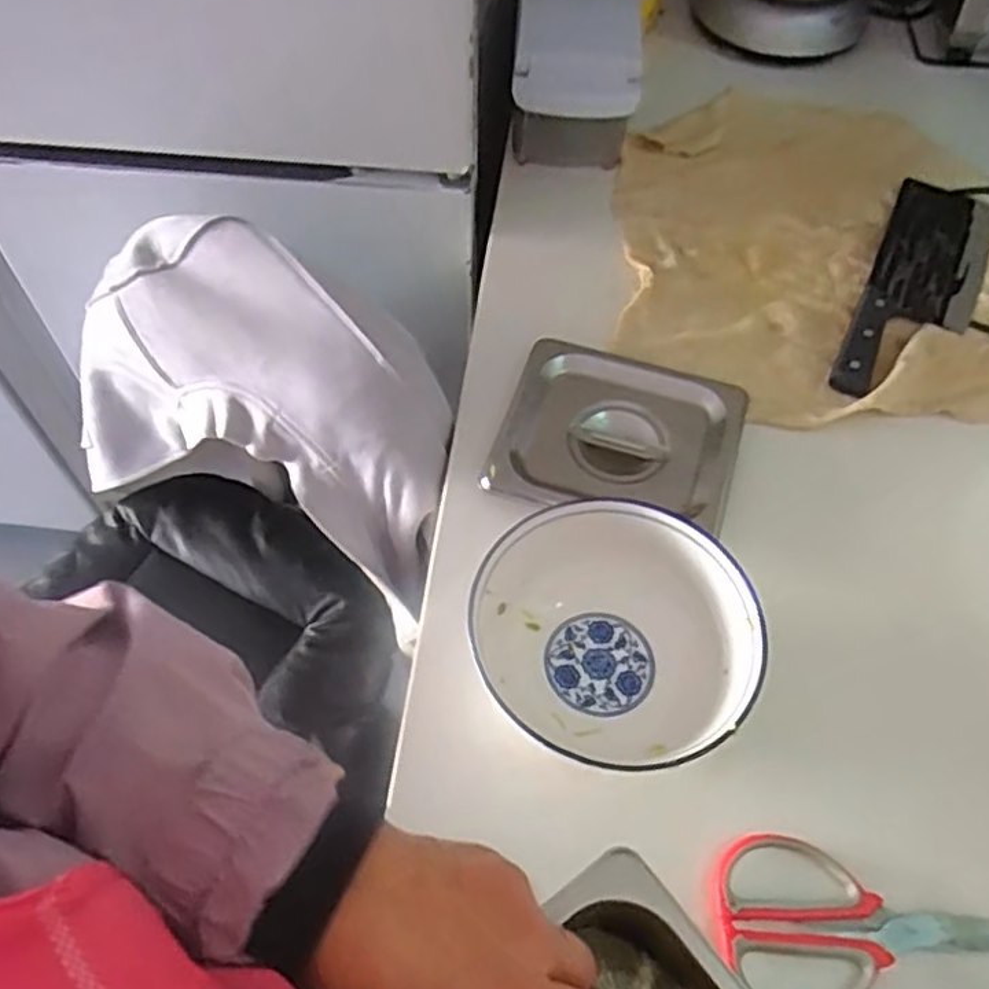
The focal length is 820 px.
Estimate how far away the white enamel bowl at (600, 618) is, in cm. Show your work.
Opposite edges: (469, 634), (766, 634)
Actual size ≈ 18.7 cm
Apparent size = 766 - 469 = 297 px
Distance from the camera = focal length × actual size / apparent size = 820 × 18.7 / 297 = 51.6 cm
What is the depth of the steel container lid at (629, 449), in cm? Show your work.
Opposite edges: (504, 414), (734, 471)
Actual size ≈ 18.0 cm
Apparent size = √((734 - 504)² + (471 - 414)²) = 237 px
Distance from the camera = focal length × actual size / apparent size = 820 × 18.0 / 237 = 62.3 cm
